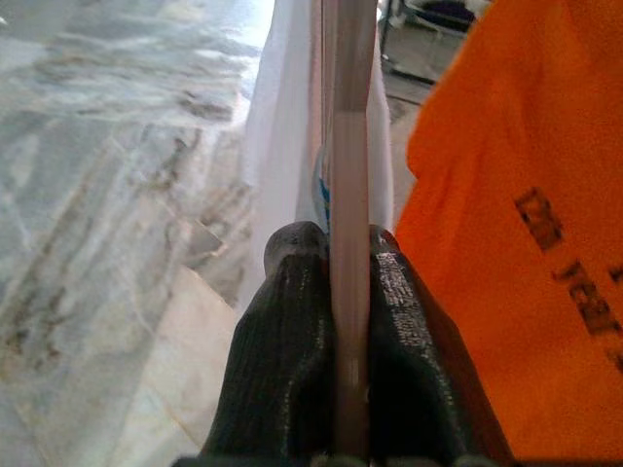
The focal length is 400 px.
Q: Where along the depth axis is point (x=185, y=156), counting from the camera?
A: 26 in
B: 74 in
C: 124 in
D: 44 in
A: D
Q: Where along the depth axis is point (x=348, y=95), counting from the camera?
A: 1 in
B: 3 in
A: B
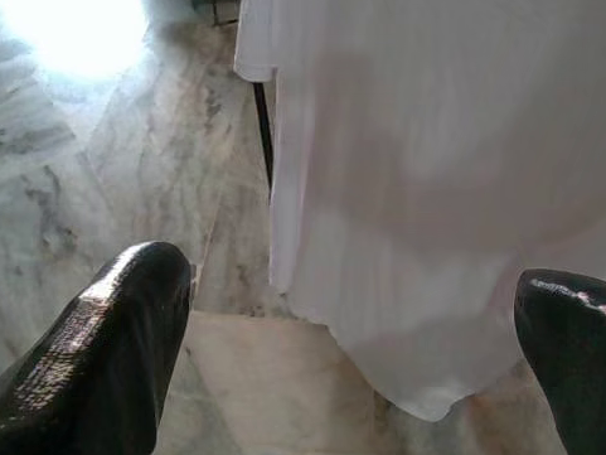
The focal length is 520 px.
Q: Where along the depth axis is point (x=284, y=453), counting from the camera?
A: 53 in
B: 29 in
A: B
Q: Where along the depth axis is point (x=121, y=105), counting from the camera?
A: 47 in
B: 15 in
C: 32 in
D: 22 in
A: A
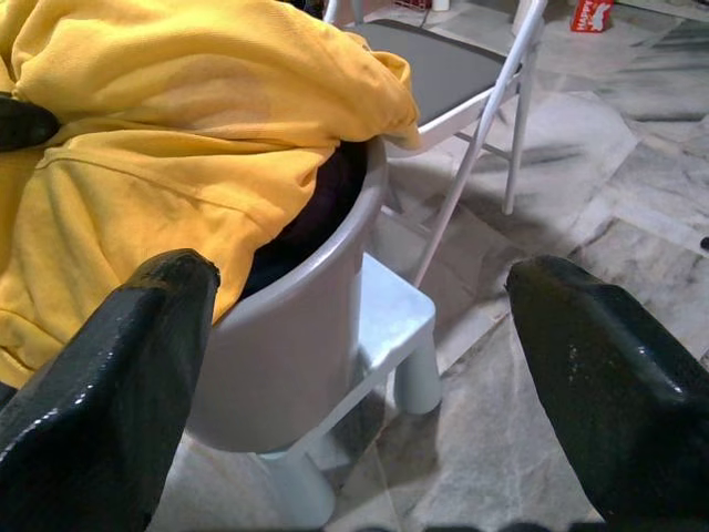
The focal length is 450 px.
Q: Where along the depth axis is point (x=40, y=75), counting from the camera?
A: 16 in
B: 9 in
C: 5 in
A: B
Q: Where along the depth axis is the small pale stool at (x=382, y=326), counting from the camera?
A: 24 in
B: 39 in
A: A
